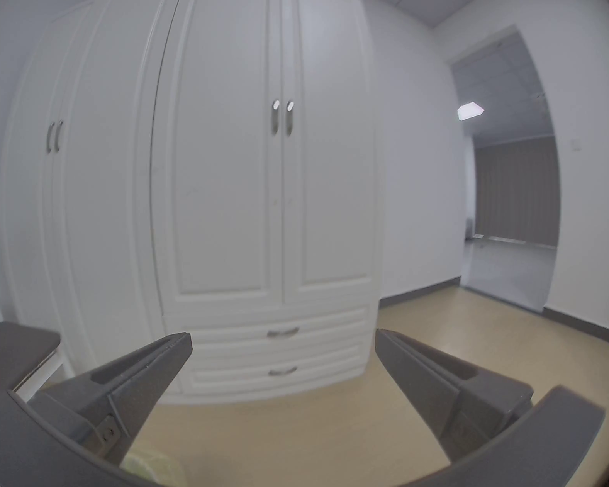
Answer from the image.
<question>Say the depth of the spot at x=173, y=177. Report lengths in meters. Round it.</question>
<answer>0.48 meters.</answer>
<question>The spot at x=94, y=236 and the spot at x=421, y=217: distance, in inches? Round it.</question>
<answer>79 inches.</answer>
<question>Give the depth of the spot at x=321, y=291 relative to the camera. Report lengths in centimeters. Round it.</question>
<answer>70 centimeters.</answer>
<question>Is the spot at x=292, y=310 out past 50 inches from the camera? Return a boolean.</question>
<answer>False</answer>
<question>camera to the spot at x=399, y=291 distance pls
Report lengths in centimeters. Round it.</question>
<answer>162 centimeters.</answer>
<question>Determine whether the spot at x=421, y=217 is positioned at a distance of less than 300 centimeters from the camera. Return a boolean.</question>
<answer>True</answer>
